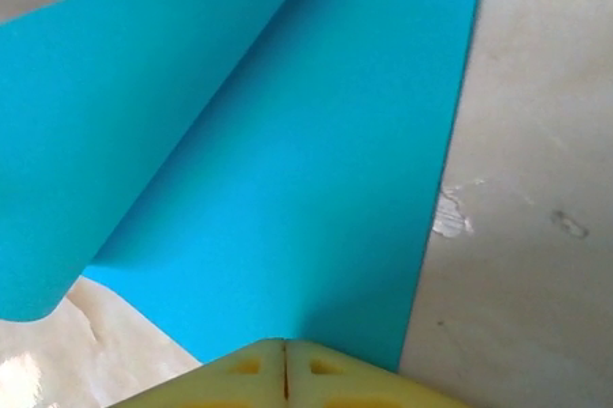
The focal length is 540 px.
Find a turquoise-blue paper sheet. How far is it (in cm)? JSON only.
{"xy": [212, 129], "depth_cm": 9.7}
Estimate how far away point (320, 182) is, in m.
0.08
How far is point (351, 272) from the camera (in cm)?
8.2
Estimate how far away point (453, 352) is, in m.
0.07
